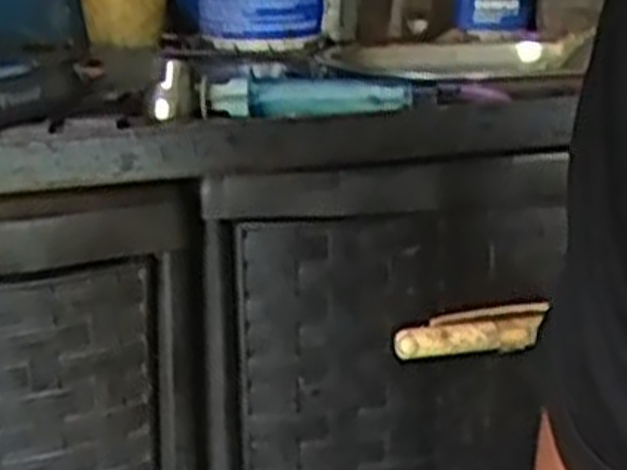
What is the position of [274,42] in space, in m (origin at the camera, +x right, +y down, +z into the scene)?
(-0.029, -0.144, 0.831)

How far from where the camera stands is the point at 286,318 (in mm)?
596

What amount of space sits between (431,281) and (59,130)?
21.3cm

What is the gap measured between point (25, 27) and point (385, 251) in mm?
444

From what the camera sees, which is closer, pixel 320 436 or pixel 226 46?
pixel 320 436

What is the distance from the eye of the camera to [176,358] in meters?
0.576

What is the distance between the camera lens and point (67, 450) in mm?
560

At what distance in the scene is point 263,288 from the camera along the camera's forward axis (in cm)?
58.8

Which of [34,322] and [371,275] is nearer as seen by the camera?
[34,322]

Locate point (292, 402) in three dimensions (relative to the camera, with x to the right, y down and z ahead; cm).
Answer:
(-1.2, 9.1, 61.1)

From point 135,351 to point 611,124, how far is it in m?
0.331

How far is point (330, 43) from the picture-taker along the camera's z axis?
0.869 meters

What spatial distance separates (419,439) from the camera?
2.072ft

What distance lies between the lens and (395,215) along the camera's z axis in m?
0.584

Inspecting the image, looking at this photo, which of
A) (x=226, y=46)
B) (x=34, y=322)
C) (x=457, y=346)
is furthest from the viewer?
(x=226, y=46)

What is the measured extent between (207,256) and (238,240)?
18 millimetres

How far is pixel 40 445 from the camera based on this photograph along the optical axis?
1.814ft

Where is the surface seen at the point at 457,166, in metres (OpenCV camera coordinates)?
(0.074, -0.035, 0.577)

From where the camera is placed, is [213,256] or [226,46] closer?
[213,256]

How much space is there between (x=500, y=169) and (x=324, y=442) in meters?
0.177

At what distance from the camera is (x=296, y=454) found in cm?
62.0

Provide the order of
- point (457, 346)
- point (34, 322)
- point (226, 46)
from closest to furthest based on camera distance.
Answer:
1. point (34, 322)
2. point (457, 346)
3. point (226, 46)
